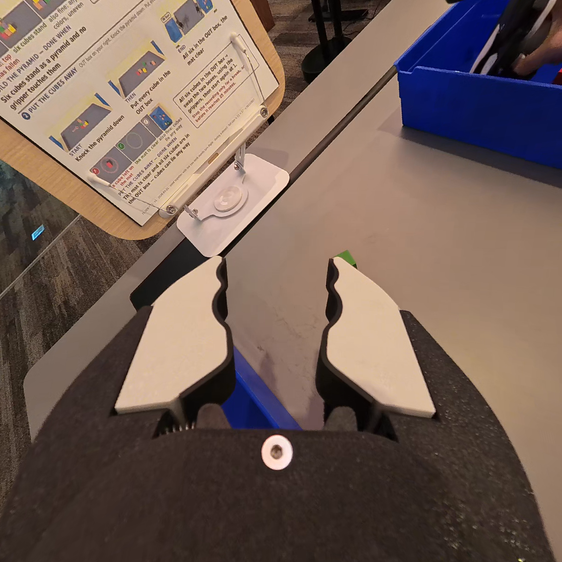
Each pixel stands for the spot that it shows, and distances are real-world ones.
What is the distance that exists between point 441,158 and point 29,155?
0.528m

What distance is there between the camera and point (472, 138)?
364 mm

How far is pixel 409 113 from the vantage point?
1.323 ft

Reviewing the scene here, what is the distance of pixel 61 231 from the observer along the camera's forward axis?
2305 millimetres

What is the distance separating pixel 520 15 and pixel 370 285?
38.9 centimetres

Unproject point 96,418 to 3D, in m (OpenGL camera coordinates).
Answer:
(-0.042, -0.031, -0.058)

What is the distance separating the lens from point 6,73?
238 millimetres

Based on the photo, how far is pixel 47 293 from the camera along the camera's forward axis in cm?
195.8

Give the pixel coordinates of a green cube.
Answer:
(347, 256)

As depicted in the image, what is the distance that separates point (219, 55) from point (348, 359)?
0.406 m

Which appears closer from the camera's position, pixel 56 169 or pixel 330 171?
pixel 56 169

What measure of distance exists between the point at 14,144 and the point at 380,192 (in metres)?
0.453

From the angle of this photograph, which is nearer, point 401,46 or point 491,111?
point 491,111

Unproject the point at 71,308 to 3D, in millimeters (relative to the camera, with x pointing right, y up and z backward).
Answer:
(-1460, -187, -1769)

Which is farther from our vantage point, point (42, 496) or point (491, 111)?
point (491, 111)

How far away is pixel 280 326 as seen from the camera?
0.367 metres

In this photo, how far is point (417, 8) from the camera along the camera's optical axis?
1.817ft

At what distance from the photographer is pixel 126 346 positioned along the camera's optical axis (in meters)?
0.076
